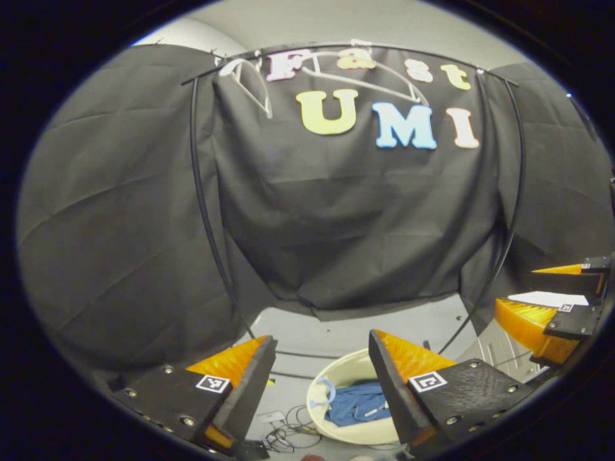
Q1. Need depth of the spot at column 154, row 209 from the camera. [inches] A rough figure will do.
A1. Looks like 26 inches.

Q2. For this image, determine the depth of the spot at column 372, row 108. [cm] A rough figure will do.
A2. About 80 centimetres from the camera.

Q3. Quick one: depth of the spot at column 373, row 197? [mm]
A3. It's roughly 932 millimetres from the lens.

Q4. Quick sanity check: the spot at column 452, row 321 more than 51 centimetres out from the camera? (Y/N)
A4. Y

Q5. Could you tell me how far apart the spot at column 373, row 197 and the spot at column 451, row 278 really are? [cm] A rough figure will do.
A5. About 82 centimetres apart.

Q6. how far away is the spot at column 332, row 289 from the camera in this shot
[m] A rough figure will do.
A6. Approximately 1.16 metres.

